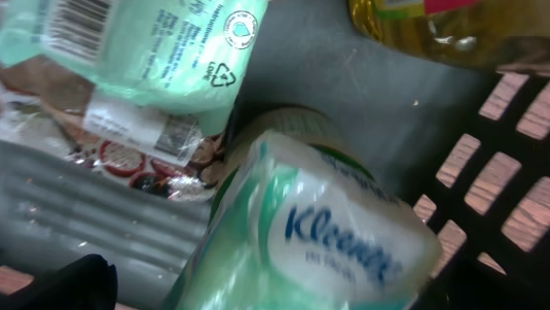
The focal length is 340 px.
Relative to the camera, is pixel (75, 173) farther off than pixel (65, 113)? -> yes
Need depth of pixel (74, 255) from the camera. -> I'd say 20.3 cm.
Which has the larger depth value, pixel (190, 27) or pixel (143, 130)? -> I think pixel (143, 130).
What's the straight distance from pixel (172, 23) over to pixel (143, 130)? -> approx 5.5 cm
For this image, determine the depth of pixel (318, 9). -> I'd estimate 15.9 cm.
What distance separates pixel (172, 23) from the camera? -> The camera is 11.0 cm from pixel (172, 23).
